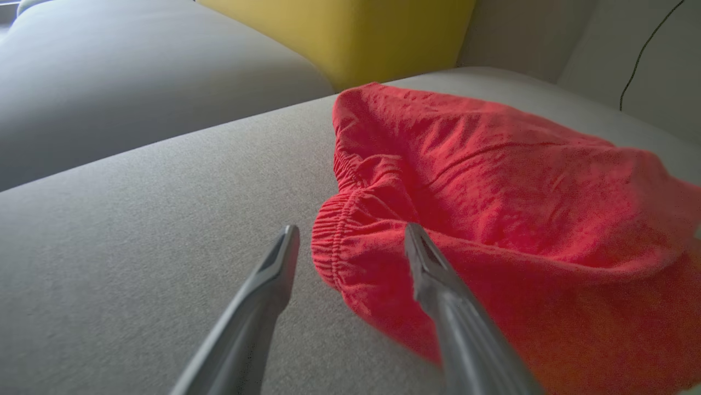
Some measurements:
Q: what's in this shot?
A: A gripper's two fingers reach toward a piece of red clothing lying on a grey upholstered surface, with a yellow block-like shape behind it.
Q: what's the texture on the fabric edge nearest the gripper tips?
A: gathered, ribbed ruching
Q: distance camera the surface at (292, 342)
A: about 129 mm
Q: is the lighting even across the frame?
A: No, it's uneven, with some areas brighter and others falling into shadow.
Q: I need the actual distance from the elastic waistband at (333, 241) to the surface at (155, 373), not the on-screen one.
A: about 100 mm
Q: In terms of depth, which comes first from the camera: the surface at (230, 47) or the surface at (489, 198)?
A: the surface at (489, 198)
